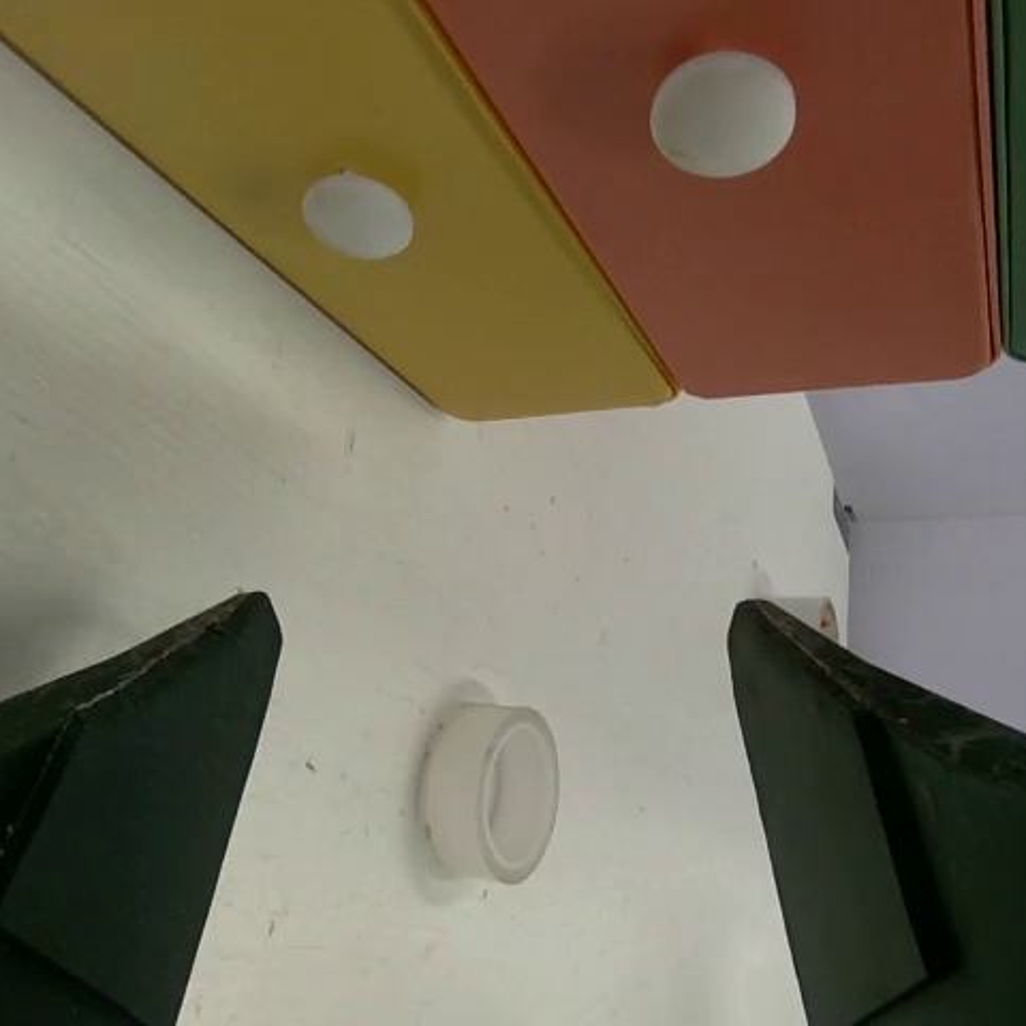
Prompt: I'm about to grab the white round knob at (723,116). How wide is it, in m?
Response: 0.021 m.

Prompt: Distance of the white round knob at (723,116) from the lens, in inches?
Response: 4.8 in.

